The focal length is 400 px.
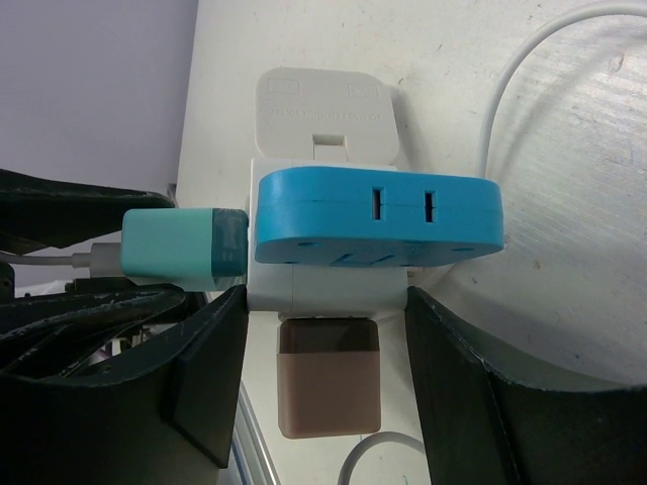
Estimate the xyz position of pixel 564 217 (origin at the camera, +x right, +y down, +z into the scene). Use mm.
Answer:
(76, -10, 129)

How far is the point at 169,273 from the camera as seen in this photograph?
14.1 centimetres

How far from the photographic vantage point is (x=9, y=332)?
0.117 metres

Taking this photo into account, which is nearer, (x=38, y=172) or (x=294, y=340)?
(x=294, y=340)

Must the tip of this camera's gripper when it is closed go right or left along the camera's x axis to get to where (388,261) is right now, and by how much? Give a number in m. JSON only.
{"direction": "right", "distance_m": 0.020}

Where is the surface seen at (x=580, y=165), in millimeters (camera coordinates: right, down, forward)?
(79, -27, 125)

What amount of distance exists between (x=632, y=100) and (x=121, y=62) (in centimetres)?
69.9

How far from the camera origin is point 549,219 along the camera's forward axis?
0.133 metres

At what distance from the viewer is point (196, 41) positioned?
1.939ft

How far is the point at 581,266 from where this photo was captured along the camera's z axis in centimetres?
12.5

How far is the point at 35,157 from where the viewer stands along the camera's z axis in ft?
2.075

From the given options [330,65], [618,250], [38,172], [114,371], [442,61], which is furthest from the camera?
[38,172]

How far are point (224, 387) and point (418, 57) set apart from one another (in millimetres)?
167

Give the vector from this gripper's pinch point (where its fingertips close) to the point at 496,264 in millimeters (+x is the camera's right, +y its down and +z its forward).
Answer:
(64, -12, 2)

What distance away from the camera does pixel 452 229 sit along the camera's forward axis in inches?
3.71

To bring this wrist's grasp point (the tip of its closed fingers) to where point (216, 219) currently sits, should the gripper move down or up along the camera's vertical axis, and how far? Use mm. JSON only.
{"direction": "up", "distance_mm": 29}

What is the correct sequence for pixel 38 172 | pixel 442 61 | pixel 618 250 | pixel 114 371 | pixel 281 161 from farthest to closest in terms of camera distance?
pixel 38 172 → pixel 442 61 → pixel 281 161 → pixel 618 250 → pixel 114 371

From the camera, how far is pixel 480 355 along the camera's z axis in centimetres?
8.3

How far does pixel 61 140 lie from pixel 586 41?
737mm

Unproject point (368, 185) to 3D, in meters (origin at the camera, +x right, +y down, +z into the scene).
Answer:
(0.009, -0.015, 0.093)

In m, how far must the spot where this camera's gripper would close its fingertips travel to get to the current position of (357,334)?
0.020

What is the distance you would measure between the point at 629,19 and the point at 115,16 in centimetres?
68.2

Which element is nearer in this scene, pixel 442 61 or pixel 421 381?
pixel 421 381

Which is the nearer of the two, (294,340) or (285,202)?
(285,202)

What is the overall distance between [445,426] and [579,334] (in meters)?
0.060

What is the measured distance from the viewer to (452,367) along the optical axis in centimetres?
9.1

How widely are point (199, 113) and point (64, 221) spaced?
464mm
